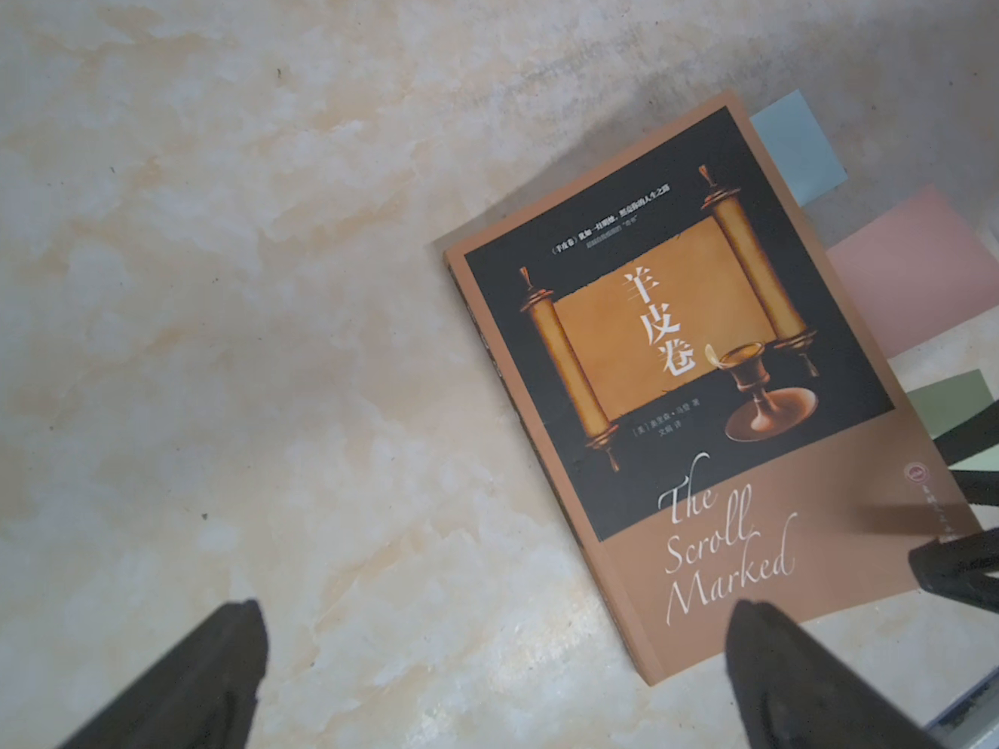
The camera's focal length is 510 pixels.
### From the gripper's perspective, how far above or below its aim is the pale blue-green sticky note at (798, 166)? Roughly is fine. Don't use digits.
four centimetres up

### Find the offset of the pink sticky note at (923, 295) from the fingertip point, expressed in the gripper frame. Roughly is fine. Don't use digits.
nineteen centimetres right, zero centimetres up and thirteen centimetres forward

### How far forward until the jaws are level with the pale blue-green sticky note at (798, 166)? Roughly is fine. Don't use digits.
twenty centimetres

### lateral delta fingertips to the book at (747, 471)
Roughly is fine. Don't use digits.
eleven centimetres right

### Find the depth of the book. Roughly is fine. Don't use digits.
twenty-one centimetres

### Where does the pale blue-green sticky note at (798, 166) sit laterally compared with the fingertips? Roughly is fine. Don't use digits.
seventeen centimetres right

